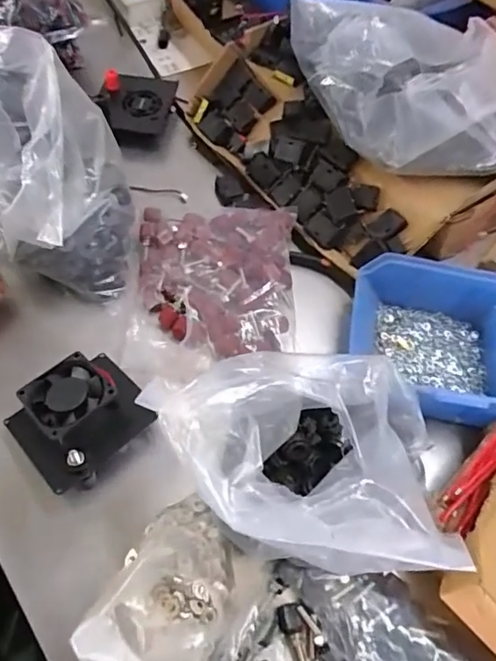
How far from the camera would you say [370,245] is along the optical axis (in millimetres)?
504

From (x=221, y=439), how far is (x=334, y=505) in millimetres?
93

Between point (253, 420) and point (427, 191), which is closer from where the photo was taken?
point (253, 420)

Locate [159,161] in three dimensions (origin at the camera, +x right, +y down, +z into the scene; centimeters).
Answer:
(-10.5, -19.9, 60.0)

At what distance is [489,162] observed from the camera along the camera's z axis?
49.5 centimetres

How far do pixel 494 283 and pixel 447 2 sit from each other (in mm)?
362

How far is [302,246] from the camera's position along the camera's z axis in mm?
529

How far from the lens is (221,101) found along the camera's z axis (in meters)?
0.59

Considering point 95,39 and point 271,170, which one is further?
point 95,39

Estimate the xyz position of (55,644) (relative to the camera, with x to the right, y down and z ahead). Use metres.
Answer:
(-0.131, 0.214, 0.341)

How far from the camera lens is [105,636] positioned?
31.6cm

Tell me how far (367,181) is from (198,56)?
1.296ft

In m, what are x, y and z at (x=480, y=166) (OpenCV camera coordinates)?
(0.216, -0.154, 0.496)

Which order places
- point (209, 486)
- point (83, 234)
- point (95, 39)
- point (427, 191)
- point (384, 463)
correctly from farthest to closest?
1. point (95, 39)
2. point (427, 191)
3. point (83, 234)
4. point (384, 463)
5. point (209, 486)

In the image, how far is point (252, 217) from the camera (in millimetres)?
509

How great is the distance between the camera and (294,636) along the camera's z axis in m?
0.35

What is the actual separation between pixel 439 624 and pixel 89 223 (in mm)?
417

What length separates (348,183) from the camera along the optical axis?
1.701 ft

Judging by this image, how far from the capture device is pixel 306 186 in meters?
0.54

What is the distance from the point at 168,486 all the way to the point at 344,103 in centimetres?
39.8

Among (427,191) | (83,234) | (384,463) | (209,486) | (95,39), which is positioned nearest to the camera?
(209,486)

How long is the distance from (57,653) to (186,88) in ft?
1.98

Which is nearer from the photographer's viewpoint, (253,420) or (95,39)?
(253,420)
